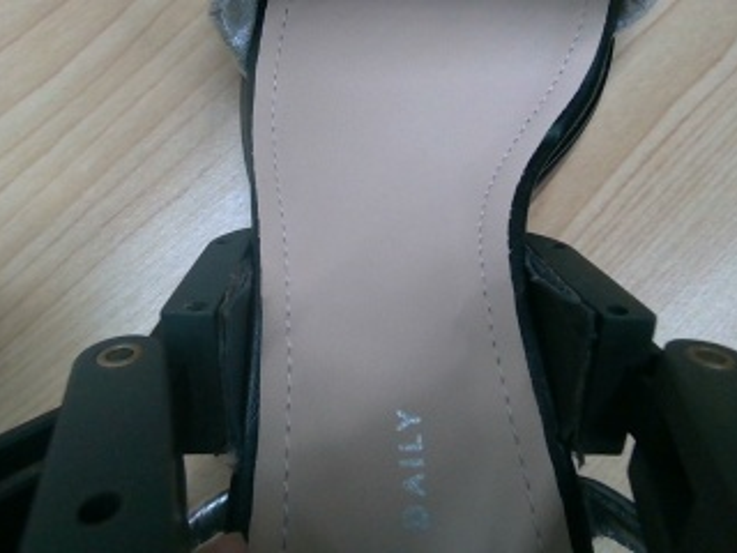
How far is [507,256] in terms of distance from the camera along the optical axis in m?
0.087

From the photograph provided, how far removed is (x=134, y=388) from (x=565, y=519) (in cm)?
6.0

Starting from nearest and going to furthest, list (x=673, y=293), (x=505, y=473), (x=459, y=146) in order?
1. (x=505, y=473)
2. (x=459, y=146)
3. (x=673, y=293)

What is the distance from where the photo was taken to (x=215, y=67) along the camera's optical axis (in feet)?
0.401

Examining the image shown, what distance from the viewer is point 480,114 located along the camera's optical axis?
0.101 meters

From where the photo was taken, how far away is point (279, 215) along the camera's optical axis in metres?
0.093

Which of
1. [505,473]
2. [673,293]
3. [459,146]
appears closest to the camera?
[505,473]

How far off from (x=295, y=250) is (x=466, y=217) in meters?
0.031

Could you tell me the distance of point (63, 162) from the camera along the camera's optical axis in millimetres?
116

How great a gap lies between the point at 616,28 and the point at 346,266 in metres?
0.079

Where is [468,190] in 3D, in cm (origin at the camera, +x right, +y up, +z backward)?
(1.9, 1.6, -9.4)

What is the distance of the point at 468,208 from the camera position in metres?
0.092

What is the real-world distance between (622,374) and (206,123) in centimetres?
10.3

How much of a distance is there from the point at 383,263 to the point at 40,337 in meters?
0.081

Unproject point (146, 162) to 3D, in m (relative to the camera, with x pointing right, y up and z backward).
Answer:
(-0.053, 0.027, -0.117)

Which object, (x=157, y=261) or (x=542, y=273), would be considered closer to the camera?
(x=542, y=273)

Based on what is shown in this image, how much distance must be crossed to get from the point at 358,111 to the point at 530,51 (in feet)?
0.130

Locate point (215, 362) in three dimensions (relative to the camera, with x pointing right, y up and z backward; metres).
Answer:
(-0.023, -0.013, -0.073)

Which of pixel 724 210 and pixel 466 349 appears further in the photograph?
pixel 724 210

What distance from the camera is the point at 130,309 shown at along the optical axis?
0.112 m

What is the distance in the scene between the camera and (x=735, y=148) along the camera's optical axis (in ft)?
0.424

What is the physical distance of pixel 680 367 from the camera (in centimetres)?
6.8

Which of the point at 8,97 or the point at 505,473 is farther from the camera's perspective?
the point at 8,97
